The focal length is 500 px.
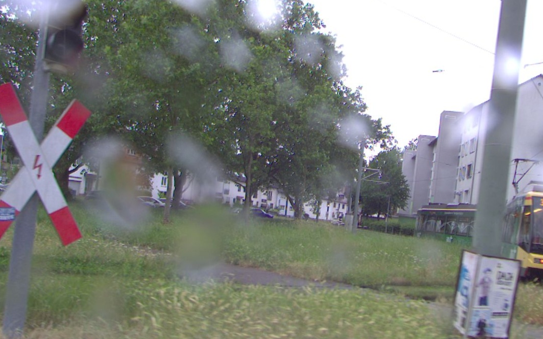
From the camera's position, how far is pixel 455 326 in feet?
17.9

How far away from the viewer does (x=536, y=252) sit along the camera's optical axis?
14.7m

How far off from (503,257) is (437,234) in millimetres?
32353

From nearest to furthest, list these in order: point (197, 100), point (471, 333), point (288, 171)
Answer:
point (471, 333), point (197, 100), point (288, 171)

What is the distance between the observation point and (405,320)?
5.32m

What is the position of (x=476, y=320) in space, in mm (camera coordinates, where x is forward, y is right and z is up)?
(5124, 2210, -1558)

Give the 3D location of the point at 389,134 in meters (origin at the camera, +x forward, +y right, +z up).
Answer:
(44.23, 10.48, 2.98)

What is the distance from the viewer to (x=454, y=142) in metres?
58.8

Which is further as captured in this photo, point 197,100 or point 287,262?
point 197,100

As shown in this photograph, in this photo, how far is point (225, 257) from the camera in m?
12.6

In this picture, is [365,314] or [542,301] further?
[542,301]

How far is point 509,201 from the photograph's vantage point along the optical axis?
17.3 ft

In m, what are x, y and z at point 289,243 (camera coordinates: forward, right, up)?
(17.17, 0.64, -2.48)

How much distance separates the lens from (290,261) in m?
12.4

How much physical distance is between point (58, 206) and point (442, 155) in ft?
193

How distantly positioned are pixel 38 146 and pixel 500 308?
15.9 feet

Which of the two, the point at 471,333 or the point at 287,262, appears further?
the point at 287,262

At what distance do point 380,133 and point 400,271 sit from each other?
32115mm

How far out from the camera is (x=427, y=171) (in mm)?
75723

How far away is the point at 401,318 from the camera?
520 cm

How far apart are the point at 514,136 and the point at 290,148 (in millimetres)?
33866

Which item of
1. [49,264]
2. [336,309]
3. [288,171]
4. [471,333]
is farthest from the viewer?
[288,171]

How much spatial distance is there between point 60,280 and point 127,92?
44.0ft
